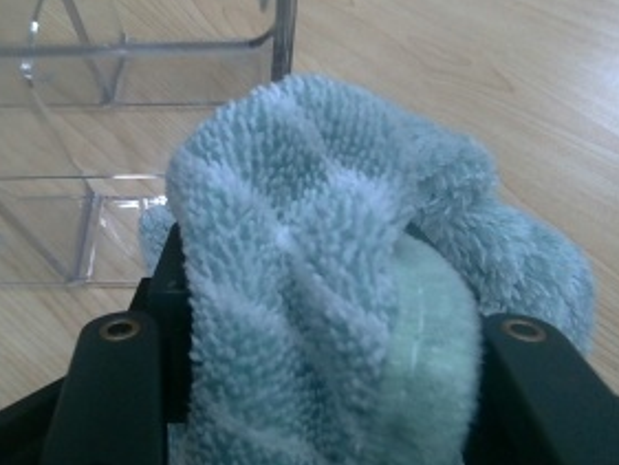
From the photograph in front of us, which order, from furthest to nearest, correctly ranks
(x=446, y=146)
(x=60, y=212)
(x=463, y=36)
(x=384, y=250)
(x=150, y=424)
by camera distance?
1. (x=463, y=36)
2. (x=60, y=212)
3. (x=446, y=146)
4. (x=384, y=250)
5. (x=150, y=424)

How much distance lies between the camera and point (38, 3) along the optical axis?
10.31 inches

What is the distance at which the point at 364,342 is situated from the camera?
0.225ft

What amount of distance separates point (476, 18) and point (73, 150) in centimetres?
22.9

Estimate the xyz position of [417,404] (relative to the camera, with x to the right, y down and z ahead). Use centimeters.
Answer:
(1.4, 2.4, 6.8)

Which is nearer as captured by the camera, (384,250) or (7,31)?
(384,250)

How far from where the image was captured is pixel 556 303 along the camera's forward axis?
94 mm

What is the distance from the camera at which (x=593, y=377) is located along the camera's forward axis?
67 mm

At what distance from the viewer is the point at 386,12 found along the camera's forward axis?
0.28 meters

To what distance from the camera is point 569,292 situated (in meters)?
0.10

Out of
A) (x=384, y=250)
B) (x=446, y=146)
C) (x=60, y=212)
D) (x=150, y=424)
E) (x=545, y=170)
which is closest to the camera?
(x=150, y=424)

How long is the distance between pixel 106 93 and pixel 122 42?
38mm

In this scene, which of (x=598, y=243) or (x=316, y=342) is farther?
(x=598, y=243)

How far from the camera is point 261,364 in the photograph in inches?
2.83

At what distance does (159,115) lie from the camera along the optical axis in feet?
0.75

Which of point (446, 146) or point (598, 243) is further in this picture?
point (598, 243)

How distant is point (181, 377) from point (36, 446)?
0.073 ft

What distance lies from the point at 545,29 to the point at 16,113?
0.939ft

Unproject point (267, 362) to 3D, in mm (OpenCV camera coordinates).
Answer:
(-6, 19, 72)

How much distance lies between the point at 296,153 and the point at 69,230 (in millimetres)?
155

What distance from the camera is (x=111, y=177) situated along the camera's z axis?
0.21 metres

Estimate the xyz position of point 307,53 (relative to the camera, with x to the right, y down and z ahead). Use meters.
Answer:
(-0.002, -0.096, 0.257)

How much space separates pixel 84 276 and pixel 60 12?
172 millimetres
